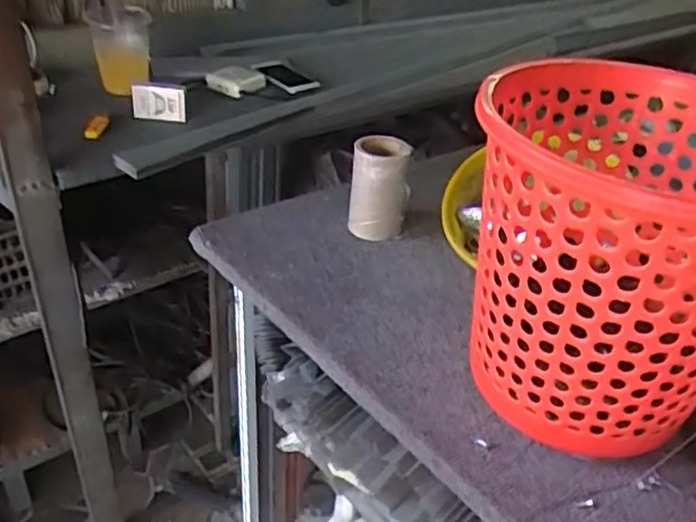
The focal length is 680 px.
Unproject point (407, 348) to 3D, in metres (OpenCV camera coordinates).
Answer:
(0.054, 0.079, 0.614)

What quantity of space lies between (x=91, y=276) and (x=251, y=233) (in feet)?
2.420

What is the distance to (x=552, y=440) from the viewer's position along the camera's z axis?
1.673 feet

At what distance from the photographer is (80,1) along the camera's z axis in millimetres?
1050

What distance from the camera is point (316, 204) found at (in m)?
0.830

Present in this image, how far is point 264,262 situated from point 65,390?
67.9 centimetres

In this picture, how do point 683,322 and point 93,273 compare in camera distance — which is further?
point 93,273

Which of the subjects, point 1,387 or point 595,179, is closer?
point 595,179

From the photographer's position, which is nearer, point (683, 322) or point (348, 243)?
point (683, 322)

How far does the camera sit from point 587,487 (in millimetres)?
501

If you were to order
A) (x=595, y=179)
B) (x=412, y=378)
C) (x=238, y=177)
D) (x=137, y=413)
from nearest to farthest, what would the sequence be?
(x=595, y=179) → (x=412, y=378) → (x=238, y=177) → (x=137, y=413)

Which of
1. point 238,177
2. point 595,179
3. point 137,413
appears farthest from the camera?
point 137,413

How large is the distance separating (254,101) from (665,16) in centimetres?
168.7

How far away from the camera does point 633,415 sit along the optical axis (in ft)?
1.562

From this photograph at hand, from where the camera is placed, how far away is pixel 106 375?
1.590 metres

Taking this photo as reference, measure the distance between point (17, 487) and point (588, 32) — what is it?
1939mm

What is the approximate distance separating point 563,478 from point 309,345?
24.4cm

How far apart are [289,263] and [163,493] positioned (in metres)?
1.124

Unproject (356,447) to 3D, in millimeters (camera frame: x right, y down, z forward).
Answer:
(10, 194, 707)

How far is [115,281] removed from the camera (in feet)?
4.472

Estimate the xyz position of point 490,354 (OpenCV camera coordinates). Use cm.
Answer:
(11.2, 7.3, 52.6)

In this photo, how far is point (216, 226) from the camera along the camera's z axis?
0.743 m

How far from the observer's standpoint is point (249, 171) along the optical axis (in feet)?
4.417
